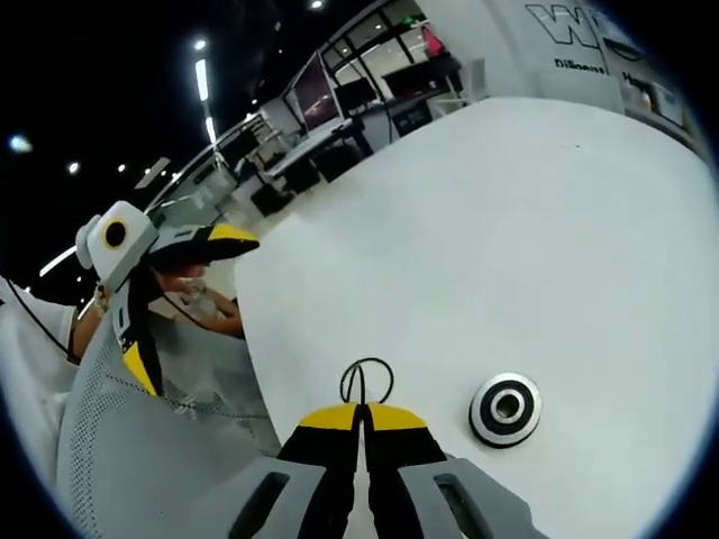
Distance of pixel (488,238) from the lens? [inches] 8.2 in.
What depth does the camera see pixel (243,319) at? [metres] That's 0.315 m.
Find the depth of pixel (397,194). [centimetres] Maybe 34.8 cm.
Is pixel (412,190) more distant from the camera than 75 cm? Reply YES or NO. NO
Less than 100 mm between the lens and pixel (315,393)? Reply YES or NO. NO
